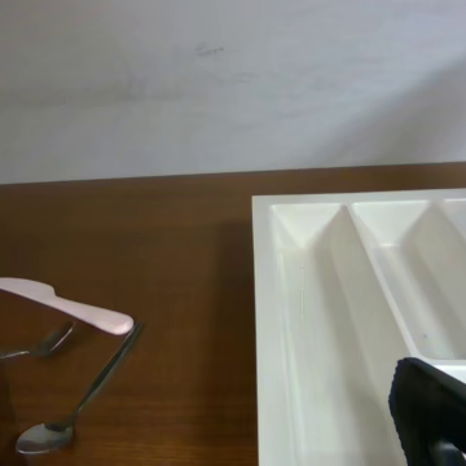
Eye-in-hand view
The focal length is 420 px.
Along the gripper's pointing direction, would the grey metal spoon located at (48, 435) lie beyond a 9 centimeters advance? Yes
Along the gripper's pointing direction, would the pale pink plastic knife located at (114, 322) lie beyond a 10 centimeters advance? Yes
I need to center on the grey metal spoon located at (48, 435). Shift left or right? Left
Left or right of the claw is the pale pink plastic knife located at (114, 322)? Left
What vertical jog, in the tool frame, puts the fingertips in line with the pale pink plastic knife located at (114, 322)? 15.3 centimeters down
